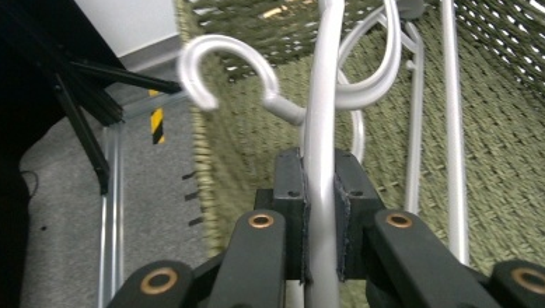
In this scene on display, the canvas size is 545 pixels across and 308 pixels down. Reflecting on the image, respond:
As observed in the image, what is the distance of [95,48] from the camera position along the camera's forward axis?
108.1cm

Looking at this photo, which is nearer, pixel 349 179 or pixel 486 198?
pixel 349 179

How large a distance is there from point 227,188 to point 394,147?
15.6 centimetres

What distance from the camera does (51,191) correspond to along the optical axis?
1.159 meters

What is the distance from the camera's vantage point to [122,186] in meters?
1.093

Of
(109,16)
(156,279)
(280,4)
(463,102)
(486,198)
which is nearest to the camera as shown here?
(156,279)

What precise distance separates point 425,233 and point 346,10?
11.61 inches

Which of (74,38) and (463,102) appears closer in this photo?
(463,102)

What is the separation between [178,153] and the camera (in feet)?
3.661

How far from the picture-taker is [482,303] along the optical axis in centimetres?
4.9

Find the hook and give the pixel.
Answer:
[248,53]

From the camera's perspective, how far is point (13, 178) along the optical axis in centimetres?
108.2

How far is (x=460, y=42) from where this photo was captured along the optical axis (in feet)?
0.972

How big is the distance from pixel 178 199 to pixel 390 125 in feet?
2.852

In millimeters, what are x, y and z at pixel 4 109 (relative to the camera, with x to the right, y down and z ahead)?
(-886, -146, 1030)

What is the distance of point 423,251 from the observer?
0.062m

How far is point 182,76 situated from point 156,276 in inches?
5.42

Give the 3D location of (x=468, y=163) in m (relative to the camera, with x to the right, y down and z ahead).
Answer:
(0.155, 0.007, 0.233)
